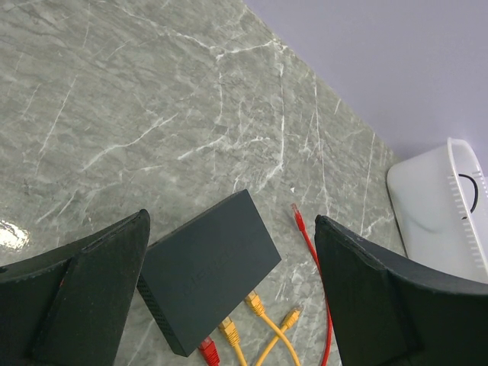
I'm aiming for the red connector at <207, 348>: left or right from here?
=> To line up with the red connector at <207, 348>, the gripper must shift left.
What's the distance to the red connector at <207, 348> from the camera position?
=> As far as I can tell, the red connector at <207, 348> is 0.283 m from the camera.
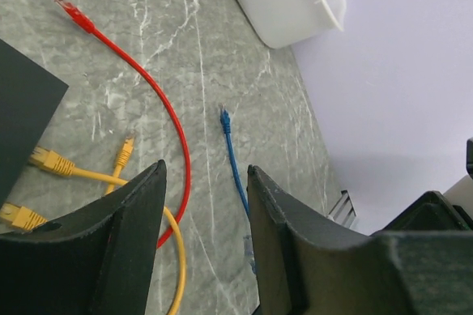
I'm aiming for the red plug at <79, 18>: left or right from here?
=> To line up with the red plug at <79, 18>, the gripper must shift left.
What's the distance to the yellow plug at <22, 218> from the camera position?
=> As far as I can tell, the yellow plug at <22, 218> is 0.207 m from the camera.
